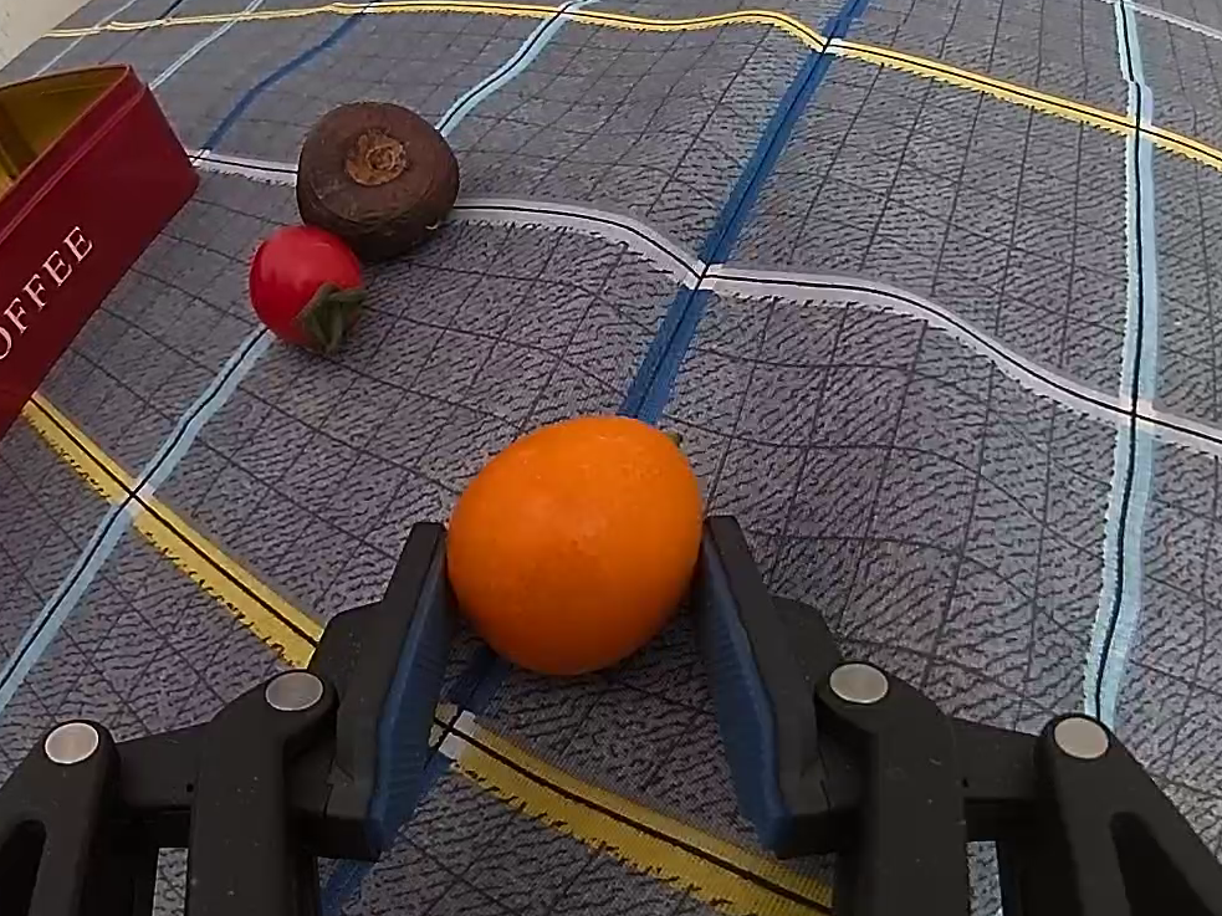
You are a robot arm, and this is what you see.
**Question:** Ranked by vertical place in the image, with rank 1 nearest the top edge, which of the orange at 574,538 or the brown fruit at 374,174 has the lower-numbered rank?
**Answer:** The brown fruit

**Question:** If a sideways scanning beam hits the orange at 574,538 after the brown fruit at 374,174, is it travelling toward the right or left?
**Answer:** Right

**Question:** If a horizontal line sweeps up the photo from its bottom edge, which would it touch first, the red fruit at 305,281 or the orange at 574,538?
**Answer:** The orange

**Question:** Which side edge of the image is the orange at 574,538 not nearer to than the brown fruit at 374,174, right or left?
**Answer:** Left

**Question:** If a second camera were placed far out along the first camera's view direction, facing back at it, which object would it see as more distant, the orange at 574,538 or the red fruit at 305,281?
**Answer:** The orange

